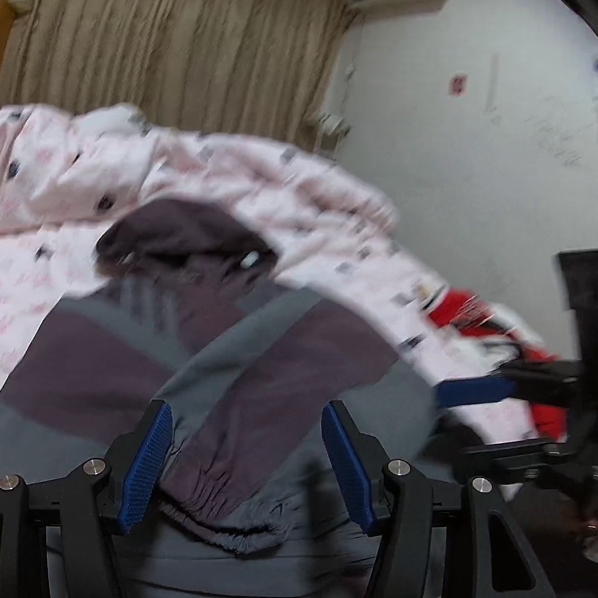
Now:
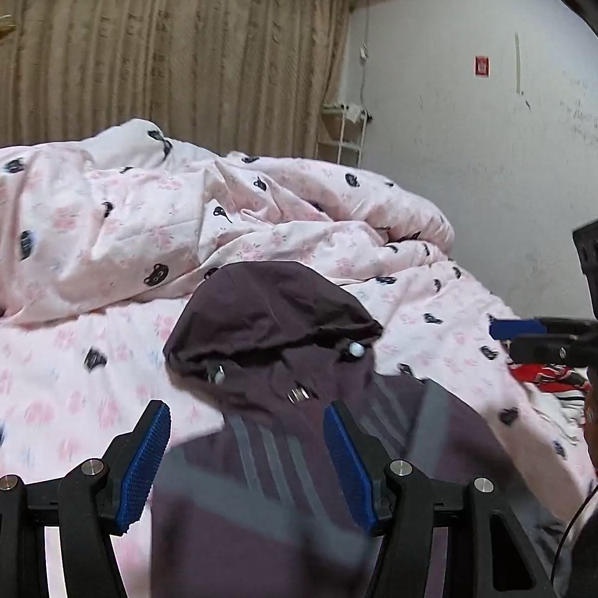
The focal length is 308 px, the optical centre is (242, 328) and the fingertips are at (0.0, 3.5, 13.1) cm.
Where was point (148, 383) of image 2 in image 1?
[78, 270]
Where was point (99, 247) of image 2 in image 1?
[64, 177]
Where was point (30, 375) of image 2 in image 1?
out of view
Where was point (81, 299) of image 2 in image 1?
[44, 213]
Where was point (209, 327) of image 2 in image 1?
[132, 233]
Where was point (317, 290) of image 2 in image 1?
[226, 221]
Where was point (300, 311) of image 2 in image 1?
[209, 234]
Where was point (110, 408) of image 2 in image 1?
[43, 279]
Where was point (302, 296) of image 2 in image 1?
[213, 224]
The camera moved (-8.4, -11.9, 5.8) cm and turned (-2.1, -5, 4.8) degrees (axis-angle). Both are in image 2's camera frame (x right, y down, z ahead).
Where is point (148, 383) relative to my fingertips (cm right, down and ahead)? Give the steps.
In image 1: (78, 270)
Lens distortion: too large to triangulate
Estimated depth ≈ 28.2 cm
Right of the camera ≈ -9.0 cm
Down from the camera ≈ 5.2 cm
Offset = (right, down, depth) − fingertips = (-9.0, 5.2, 28.2) − (0.0, 3.5, 13.1) = (-9.0, 1.7, 15.1) cm
Between the fingers? no
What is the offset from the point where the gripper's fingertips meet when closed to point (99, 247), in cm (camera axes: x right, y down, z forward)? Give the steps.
In image 1: (64, 177)
Lens distortion: too large to triangulate
Estimated depth ≈ 29.5 cm
Right of the camera ≈ -15.4 cm
Down from the camera ≈ -8.7 cm
Offset = (right, down, depth) − fingertips = (-15.4, -8.7, 29.5) − (0.0, 3.5, 13.1) = (-15.4, -12.2, 16.4) cm
Between the fingers? no
